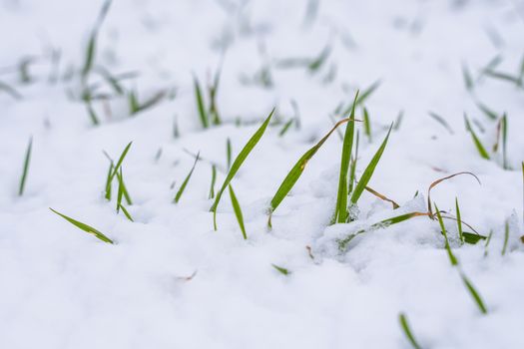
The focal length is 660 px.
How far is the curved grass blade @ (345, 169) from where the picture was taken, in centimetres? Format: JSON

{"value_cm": 35.2}

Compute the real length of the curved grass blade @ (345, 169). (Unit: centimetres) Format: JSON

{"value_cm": 7.2}

